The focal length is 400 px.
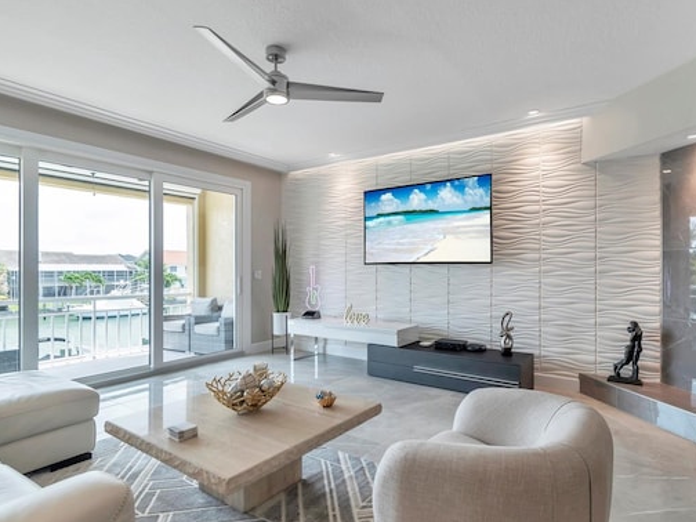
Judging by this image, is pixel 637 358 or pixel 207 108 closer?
pixel 637 358

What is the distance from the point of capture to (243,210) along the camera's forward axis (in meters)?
5.42

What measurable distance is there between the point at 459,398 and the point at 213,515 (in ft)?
7.58

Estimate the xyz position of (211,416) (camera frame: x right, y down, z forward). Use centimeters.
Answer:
(-70, 81, 209)

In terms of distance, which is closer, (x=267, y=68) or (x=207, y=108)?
(x=267, y=68)

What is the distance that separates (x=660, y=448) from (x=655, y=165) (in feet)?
7.65

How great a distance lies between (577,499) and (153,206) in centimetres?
460

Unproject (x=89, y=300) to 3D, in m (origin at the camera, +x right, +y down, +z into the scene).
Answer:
(-2.65, 0.41, 4.25)

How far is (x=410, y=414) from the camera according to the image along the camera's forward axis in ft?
10.2

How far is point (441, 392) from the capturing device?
12.0ft

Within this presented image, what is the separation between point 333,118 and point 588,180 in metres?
2.49

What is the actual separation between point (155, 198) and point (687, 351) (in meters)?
5.29

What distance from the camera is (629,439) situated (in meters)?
2.54

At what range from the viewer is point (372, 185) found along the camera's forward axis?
5.06 m

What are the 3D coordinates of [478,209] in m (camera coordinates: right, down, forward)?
(1.37, -0.54, 4.06)

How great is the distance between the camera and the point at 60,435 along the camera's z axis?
234 centimetres

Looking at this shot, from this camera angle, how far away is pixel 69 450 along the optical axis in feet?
7.81

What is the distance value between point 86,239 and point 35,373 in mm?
1825

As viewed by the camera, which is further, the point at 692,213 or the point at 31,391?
the point at 692,213

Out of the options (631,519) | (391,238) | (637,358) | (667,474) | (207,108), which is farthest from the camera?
(391,238)

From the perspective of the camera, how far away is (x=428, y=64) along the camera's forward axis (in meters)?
2.82

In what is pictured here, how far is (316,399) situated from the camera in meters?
2.25

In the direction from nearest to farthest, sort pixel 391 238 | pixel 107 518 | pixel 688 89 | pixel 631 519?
1. pixel 107 518
2. pixel 631 519
3. pixel 688 89
4. pixel 391 238
